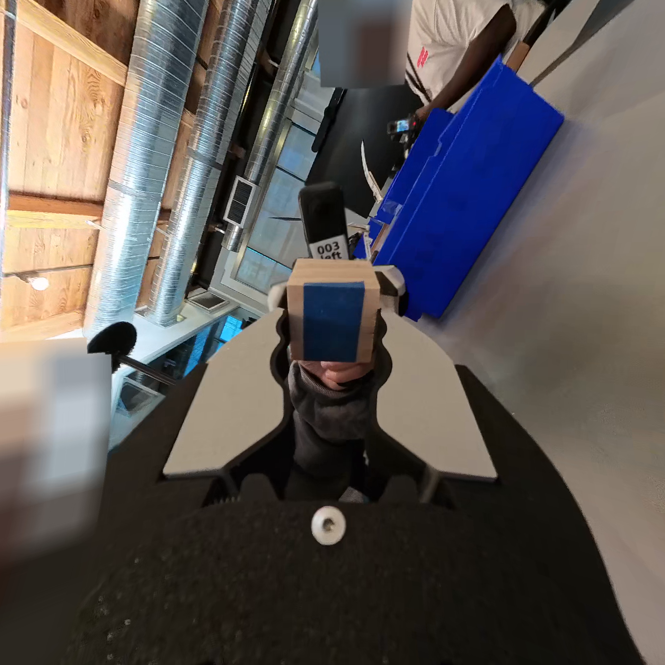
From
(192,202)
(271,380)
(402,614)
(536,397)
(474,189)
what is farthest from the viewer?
(192,202)

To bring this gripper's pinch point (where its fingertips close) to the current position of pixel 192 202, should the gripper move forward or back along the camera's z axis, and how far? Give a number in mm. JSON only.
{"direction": "forward", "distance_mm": 3098}

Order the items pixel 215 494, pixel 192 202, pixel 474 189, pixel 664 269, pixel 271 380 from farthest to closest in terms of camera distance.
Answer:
pixel 192 202 → pixel 474 189 → pixel 664 269 → pixel 271 380 → pixel 215 494

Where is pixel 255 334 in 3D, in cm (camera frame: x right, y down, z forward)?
(-2.9, 0.1, 10.6)

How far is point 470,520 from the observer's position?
0.054 meters

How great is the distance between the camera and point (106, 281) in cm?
281.1

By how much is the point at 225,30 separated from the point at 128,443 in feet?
12.920

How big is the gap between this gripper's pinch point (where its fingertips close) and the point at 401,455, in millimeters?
88

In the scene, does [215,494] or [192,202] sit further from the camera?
[192,202]

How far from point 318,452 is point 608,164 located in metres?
0.498

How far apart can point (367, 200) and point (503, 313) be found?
12.906 feet

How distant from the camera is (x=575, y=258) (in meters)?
0.207

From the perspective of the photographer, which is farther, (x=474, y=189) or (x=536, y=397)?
(x=474, y=189)

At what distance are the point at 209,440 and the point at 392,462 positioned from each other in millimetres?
46

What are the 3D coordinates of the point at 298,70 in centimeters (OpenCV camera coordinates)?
(-48.1, -366.4, 389.6)

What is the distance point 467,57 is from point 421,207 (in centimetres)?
100.6

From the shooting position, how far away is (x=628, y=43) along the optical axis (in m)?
0.275

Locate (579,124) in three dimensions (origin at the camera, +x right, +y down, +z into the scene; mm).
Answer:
(254, -214, 287)

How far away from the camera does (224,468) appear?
0.062 m

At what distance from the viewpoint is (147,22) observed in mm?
2044

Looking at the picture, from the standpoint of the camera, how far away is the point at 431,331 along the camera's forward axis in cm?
39.6

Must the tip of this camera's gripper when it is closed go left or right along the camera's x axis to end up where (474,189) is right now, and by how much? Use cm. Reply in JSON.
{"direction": "right", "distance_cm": 17.1}

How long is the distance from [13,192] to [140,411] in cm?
268.4

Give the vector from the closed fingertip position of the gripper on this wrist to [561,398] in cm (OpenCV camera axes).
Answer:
(13.7, 4.9, 2.2)

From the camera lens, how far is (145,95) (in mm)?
2222

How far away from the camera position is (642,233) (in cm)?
16.7

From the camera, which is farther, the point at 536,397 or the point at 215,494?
the point at 536,397
